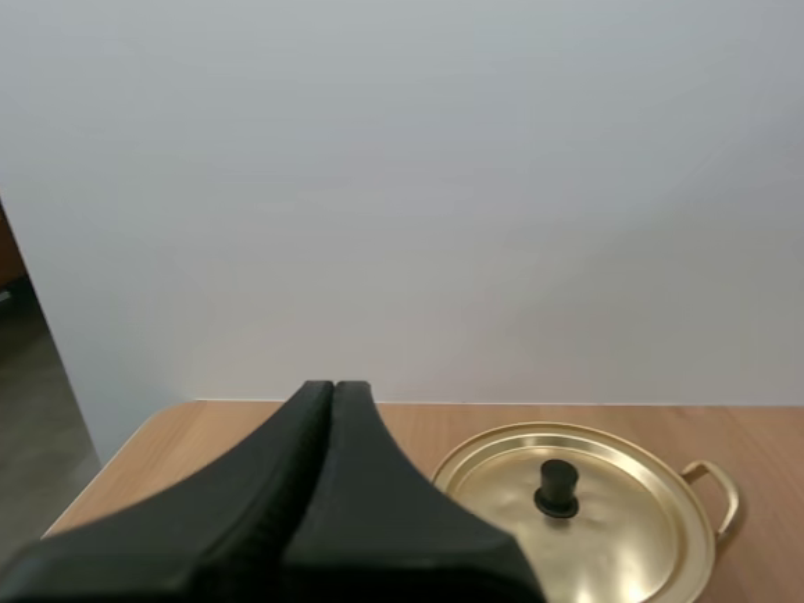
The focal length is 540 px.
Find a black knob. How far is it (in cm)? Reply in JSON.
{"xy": [558, 488], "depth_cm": 31.6}
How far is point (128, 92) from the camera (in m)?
0.484
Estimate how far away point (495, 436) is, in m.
0.394
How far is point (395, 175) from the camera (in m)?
0.487
